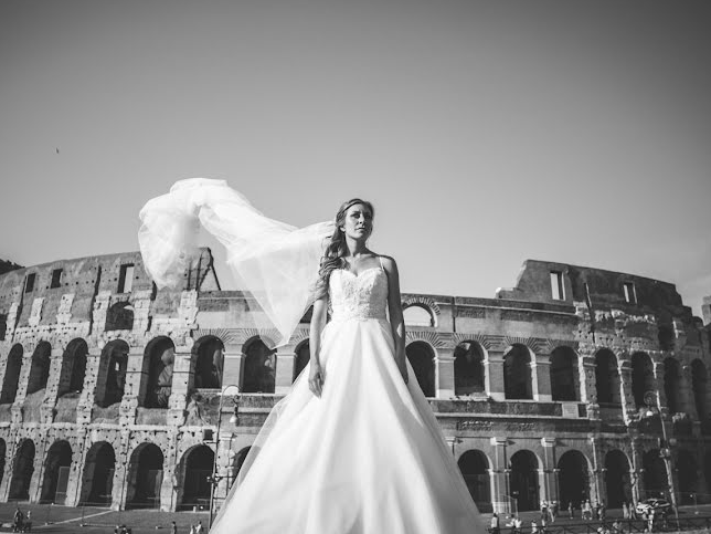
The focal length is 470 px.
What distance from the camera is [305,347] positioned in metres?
18.0

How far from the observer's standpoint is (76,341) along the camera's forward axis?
19.6 meters

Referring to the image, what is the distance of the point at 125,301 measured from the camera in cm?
1937

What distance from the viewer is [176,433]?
666 inches

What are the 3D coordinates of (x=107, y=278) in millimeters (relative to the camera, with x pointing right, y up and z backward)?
(-10602, -488, -19989)

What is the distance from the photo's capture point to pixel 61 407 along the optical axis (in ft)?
61.2

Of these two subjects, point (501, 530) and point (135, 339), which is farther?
point (135, 339)

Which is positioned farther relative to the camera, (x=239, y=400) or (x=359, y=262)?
(x=239, y=400)

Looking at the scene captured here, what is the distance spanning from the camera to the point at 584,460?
1795cm

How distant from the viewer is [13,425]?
19262 mm

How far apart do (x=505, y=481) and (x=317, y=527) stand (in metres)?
16.8

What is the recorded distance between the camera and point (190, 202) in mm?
4046

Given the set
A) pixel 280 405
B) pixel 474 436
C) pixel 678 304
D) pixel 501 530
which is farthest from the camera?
pixel 678 304

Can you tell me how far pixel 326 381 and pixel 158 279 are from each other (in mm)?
2050

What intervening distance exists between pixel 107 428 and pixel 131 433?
1.10m

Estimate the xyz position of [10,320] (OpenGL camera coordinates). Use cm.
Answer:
(-1584, -245, -2145)

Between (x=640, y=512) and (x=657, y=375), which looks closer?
(x=640, y=512)

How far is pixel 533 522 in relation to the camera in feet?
49.6

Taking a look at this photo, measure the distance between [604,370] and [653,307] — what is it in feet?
12.6

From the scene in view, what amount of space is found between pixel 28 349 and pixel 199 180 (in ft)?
69.2

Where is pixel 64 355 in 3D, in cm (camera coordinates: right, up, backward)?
(-1211, -369, -1946)

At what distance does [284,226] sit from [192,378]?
15527 millimetres

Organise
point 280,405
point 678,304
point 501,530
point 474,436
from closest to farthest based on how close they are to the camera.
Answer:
point 280,405
point 501,530
point 474,436
point 678,304
